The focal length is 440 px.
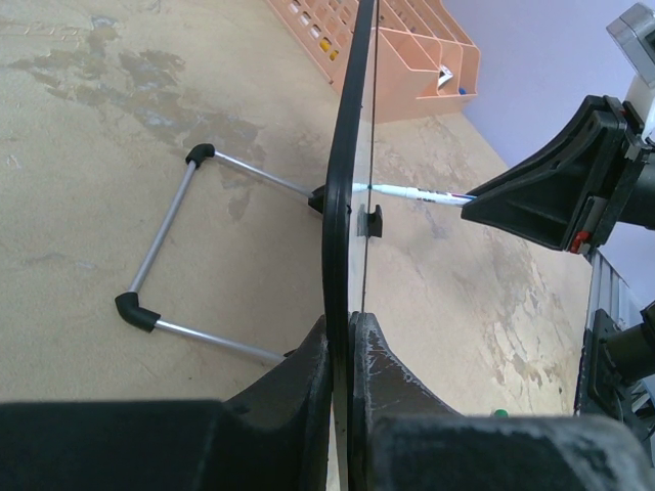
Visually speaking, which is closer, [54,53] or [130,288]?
[130,288]

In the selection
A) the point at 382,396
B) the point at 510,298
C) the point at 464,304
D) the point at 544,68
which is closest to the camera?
the point at 382,396

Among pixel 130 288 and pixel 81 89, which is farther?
pixel 81 89

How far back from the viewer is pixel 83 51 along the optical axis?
34.1 centimetres

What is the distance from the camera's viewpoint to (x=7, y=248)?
23.9 cm

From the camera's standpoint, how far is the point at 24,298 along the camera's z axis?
0.755 feet

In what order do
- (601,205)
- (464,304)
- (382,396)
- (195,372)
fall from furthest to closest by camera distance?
(464,304)
(601,205)
(195,372)
(382,396)

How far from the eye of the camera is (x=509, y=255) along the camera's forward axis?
1.860 feet

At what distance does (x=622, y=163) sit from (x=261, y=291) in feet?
0.82

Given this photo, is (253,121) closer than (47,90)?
No

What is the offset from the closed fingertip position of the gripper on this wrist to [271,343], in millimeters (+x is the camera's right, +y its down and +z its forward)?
(-44, 37, 144)

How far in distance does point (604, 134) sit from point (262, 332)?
250 millimetres

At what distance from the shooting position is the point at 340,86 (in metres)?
0.53

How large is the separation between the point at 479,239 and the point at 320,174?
0.781 ft

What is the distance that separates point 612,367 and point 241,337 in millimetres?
499

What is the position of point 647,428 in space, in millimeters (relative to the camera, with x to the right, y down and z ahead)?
(404, 231, 509)

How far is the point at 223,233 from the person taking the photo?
0.32 m

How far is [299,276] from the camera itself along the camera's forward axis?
0.34 metres

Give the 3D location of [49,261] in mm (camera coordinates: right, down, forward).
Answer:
(-145, 8, 246)

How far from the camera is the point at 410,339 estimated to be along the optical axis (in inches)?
14.56

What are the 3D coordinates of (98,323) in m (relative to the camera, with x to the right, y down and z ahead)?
(-0.119, 0.041, 0.242)

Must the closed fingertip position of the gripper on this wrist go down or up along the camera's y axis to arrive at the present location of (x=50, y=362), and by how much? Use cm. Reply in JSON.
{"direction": "down", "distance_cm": 2.9}

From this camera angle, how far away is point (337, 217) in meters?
0.09

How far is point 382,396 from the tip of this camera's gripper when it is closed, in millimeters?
70

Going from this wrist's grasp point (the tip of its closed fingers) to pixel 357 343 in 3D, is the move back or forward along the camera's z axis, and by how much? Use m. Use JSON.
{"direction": "back", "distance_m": 0.037}

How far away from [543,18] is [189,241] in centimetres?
68.6
